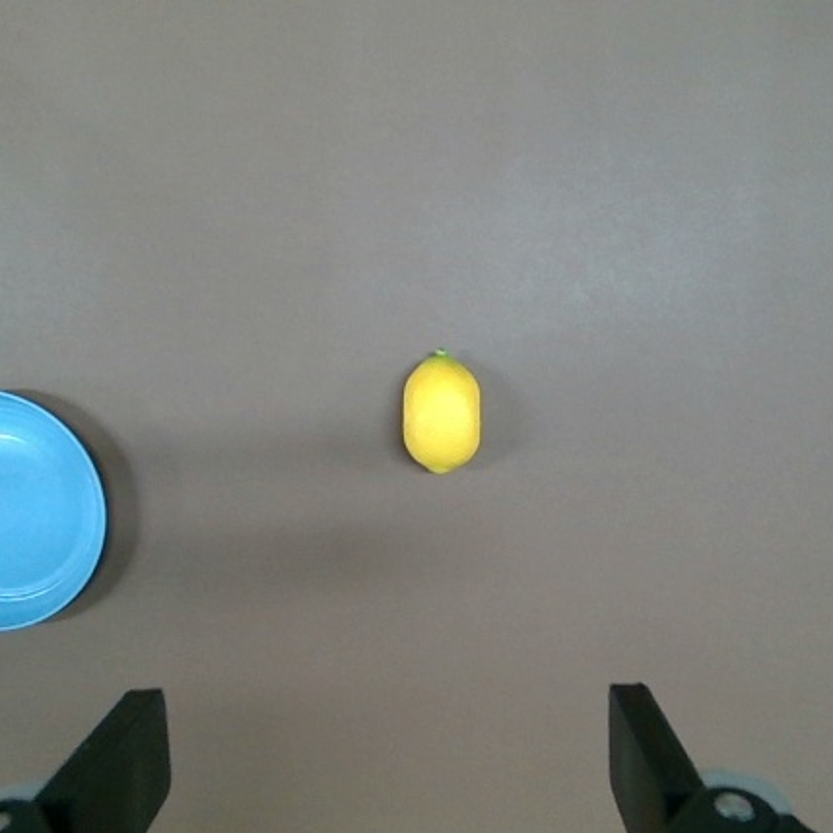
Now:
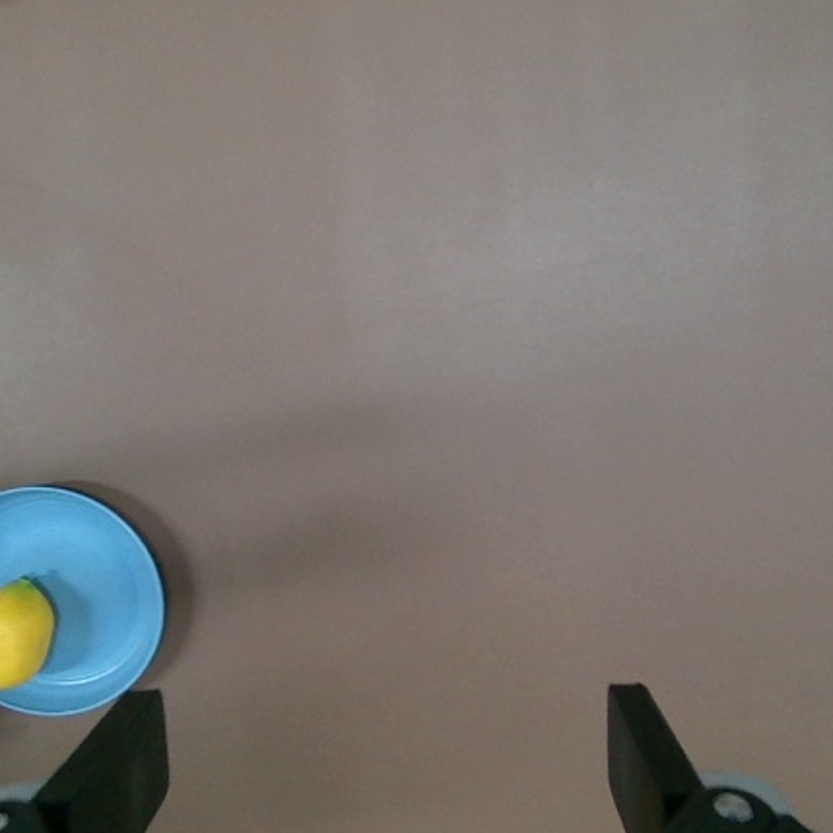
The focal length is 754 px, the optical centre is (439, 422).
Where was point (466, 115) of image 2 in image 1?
[477, 56]
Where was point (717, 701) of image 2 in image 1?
[669, 699]
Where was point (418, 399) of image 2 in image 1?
[394, 346]
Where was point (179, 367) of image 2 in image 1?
[151, 285]
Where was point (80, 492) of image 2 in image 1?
[36, 403]
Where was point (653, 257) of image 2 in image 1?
[654, 226]
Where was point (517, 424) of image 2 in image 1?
[493, 384]
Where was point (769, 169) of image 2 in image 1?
[785, 149]
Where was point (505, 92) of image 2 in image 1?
[520, 37]
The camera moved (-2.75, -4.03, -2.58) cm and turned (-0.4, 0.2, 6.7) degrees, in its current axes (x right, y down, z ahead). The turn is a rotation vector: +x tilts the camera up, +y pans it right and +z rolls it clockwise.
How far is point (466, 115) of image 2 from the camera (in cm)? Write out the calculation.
Match in image 1: (477, 56)
Lens distortion: small
Without the rotation = (477, 56) rotated by (0.4, -0.2, -6.7) degrees = (431, 48)
Shift in y = 48 - 115 = -67 px
Pixels from centre = 48 - 422 = -374 px
Depth = (focal length * move down - pixels from centre * move ahead) / shift = (754 * (-4.03) - (-374) * (-2.58)) / (-67) = (-3038.62 - 964.92) / (-67) = -4003.54 / (-67) = 59.8 cm
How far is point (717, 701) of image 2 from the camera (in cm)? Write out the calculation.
Match in image 1: (669, 699)
Lens distortion: small
Without the rotation = (669, 699) rotated by (0.4, -0.2, -6.7) degrees = (696, 664)
Shift in y = 664 - 701 = -37 px
Pixels from centre = 664 - 422 = 242 px
Depth = (focal length * move down - pixels from centre * move ahead) / shift = (754 * (-4.03) - 242 * (-2.58)) / (-37) = (-3038.62 - (-624.36)) / (-37) = -2414.26 / (-37) = 65.3 cm
